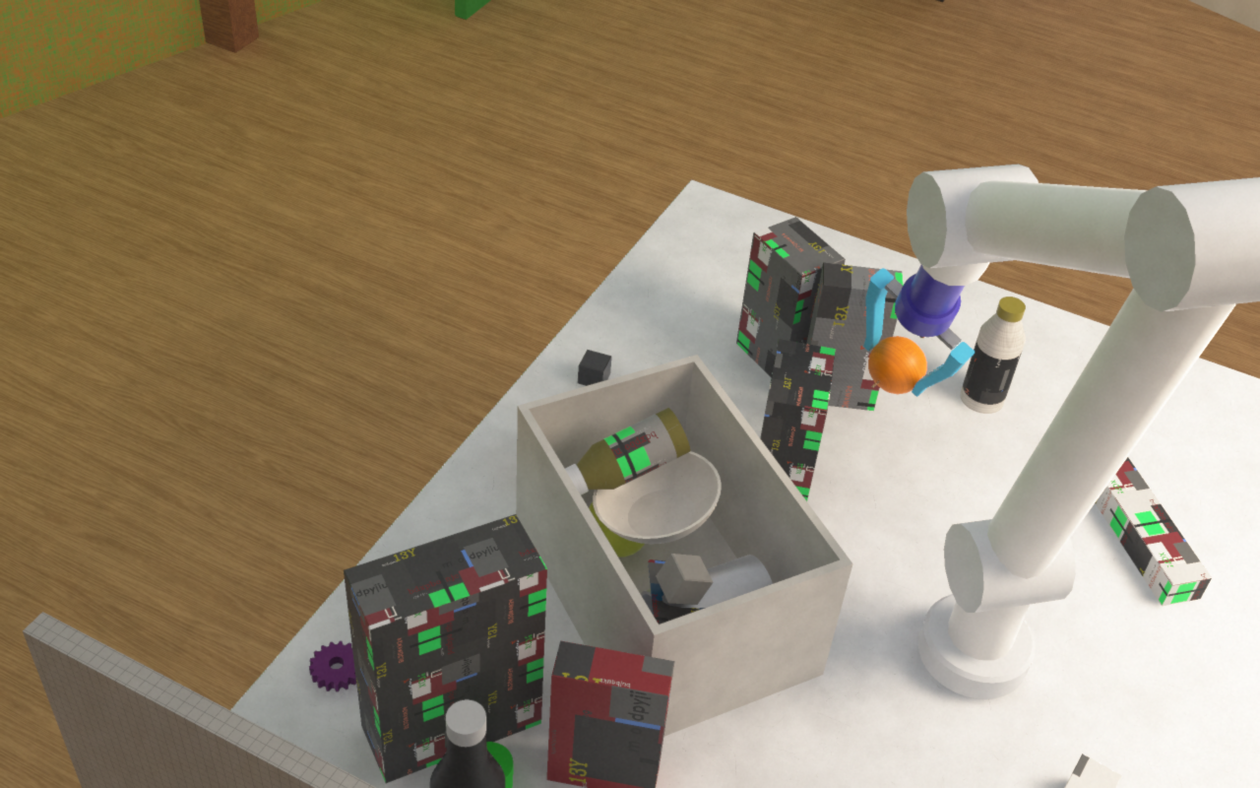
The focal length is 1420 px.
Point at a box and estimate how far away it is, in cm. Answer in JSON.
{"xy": [447, 640], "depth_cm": 117.8}
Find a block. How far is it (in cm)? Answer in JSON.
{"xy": [684, 579], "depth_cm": 128.6}
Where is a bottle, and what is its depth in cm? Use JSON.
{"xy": [995, 358], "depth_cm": 162.0}
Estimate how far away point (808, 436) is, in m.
1.459
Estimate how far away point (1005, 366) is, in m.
1.627
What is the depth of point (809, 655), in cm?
135.6
